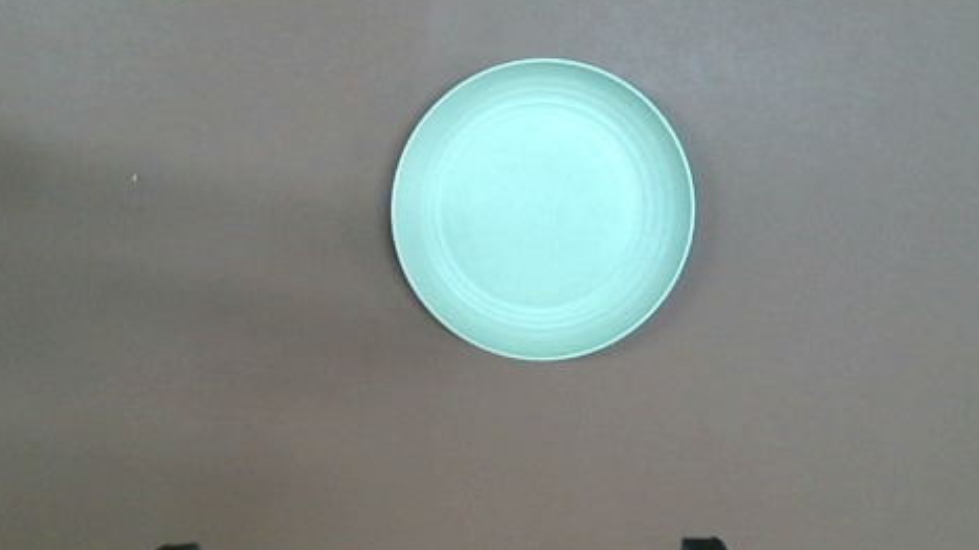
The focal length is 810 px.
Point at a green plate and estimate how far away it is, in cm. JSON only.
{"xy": [540, 212], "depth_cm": 61.6}
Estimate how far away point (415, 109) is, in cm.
61.1
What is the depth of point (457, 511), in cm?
66.2
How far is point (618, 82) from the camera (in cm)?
58.7
